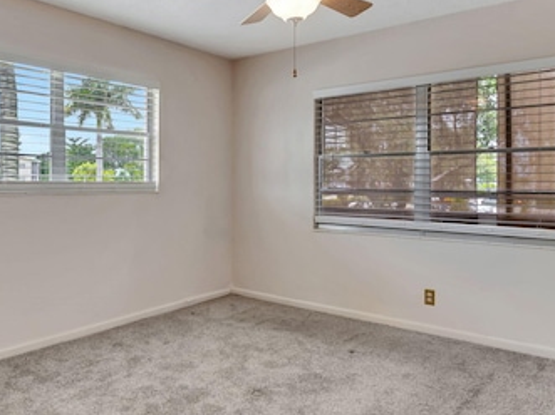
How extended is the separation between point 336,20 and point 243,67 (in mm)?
1381

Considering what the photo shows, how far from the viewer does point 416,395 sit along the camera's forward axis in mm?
2938

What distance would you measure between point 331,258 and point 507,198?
1.49m

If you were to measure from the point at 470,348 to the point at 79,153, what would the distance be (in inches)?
126

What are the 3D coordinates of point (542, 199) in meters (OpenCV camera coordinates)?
(1.77, -0.06, 3.66)

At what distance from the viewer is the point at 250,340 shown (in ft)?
12.3

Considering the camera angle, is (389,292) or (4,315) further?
(389,292)

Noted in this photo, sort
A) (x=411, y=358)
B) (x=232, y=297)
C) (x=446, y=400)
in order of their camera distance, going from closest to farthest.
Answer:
1. (x=446, y=400)
2. (x=411, y=358)
3. (x=232, y=297)

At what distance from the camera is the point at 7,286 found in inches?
125

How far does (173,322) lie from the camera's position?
13.6ft

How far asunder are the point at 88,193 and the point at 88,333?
108 centimetres

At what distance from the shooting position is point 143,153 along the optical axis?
13.8 feet

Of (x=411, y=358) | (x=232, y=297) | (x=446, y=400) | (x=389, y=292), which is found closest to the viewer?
(x=446, y=400)

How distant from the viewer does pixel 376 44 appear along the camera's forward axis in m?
4.22

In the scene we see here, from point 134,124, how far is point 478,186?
2.74 meters

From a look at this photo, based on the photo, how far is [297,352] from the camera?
140 inches

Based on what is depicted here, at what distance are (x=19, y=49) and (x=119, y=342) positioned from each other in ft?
7.23

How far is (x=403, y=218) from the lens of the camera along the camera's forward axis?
422 centimetres

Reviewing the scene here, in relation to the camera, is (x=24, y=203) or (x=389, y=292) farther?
(x=389, y=292)

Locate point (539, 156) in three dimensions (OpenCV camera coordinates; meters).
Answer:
(1.76, -0.36, 3.65)

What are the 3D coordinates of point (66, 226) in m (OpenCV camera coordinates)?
(-1.58, 0.14, 3.54)

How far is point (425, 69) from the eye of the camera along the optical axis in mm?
4011

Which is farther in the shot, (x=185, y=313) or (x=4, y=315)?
(x=185, y=313)
